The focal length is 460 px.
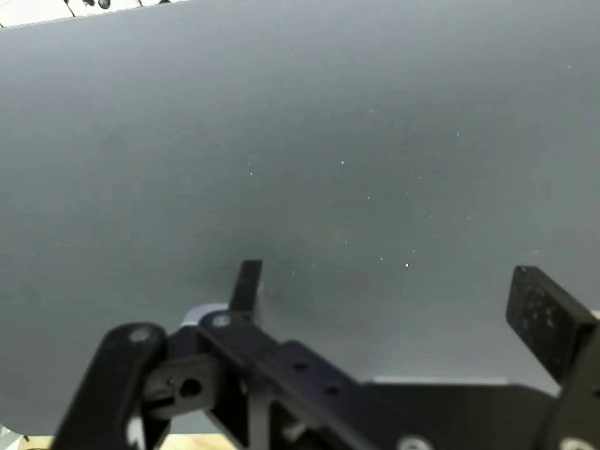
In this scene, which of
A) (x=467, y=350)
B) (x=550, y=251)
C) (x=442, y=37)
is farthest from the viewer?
(x=467, y=350)

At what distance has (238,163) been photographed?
60.1cm

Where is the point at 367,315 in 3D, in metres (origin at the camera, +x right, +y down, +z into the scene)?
(0.102, 0.137, 0.686)

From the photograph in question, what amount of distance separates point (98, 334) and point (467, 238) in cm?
59.5

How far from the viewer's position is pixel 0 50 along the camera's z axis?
1.860ft

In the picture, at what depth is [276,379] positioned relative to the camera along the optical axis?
9.0cm

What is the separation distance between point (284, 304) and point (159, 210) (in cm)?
22.7

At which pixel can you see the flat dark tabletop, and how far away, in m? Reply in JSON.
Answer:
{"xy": [337, 125], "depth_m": 0.567}

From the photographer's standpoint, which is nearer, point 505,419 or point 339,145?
point 505,419

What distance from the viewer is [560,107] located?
0.535 m

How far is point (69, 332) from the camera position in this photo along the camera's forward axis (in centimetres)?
75.7

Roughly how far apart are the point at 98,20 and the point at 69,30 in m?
0.039

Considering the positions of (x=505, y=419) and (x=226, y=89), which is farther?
(x=226, y=89)

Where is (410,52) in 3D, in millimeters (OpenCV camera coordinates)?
(126, -197, 525)

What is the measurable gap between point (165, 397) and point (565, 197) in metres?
0.601

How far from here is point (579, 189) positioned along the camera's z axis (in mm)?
574

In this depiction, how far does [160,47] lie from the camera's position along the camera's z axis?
0.547 meters

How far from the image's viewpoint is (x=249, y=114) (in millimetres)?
572
